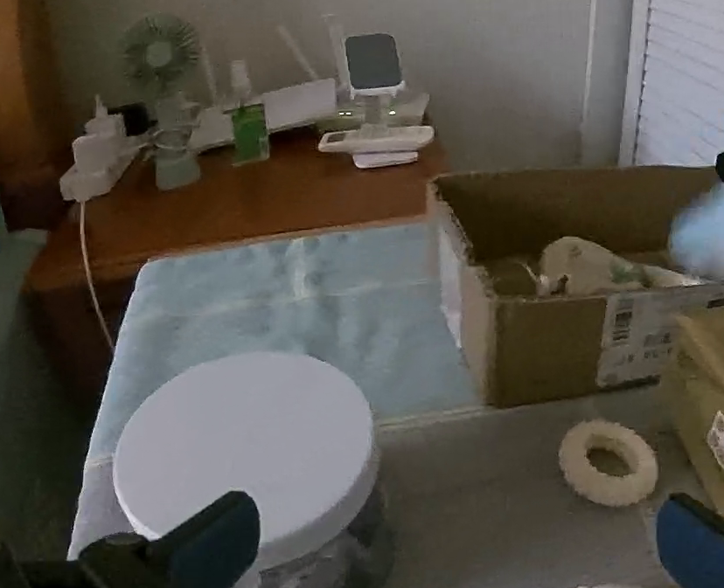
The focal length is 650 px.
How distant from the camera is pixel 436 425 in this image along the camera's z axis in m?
0.310

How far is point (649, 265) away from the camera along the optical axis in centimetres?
40.1

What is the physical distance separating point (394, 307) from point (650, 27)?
717 mm

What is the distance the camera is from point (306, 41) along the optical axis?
2.962 ft

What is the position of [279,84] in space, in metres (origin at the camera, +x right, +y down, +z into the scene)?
(-0.128, -0.311, 0.930)

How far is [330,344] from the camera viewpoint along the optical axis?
1.227ft

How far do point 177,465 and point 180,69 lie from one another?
0.608 metres

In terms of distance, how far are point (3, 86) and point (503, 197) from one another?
64.3 cm

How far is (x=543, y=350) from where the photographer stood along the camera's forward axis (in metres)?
0.293

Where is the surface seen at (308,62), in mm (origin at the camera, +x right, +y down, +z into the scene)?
(-86, -340, 916)

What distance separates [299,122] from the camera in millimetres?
824

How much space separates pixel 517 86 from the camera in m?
0.964

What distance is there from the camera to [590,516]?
25.3 cm

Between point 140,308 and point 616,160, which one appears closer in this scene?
point 140,308

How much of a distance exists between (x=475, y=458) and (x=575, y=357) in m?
0.068

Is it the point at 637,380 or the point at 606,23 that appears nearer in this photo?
the point at 637,380

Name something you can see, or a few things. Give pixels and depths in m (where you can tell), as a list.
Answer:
- white-lidded jar (248, 450): 0.216 m
- cream drawstring pouch (576, 262): 0.356 m
- wooden nightstand (240, 214): 0.669 m
- cream ring (609, 459)
- open cardboard box (559, 332): 0.287 m

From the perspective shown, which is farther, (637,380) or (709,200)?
(709,200)
